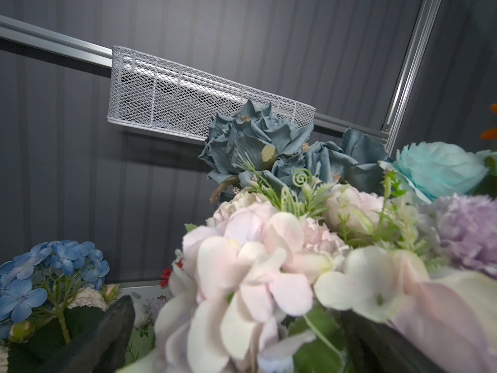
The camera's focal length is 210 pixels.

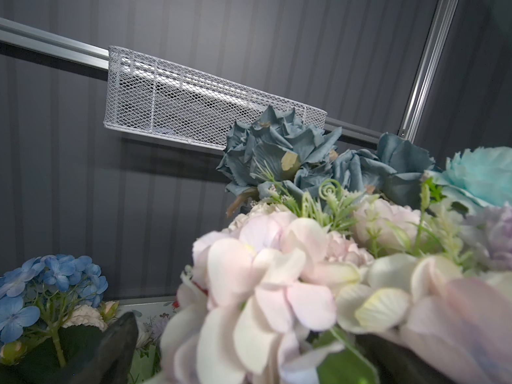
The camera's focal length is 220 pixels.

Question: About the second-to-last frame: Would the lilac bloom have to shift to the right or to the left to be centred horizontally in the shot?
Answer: Right

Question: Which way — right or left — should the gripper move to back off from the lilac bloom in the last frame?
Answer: Right

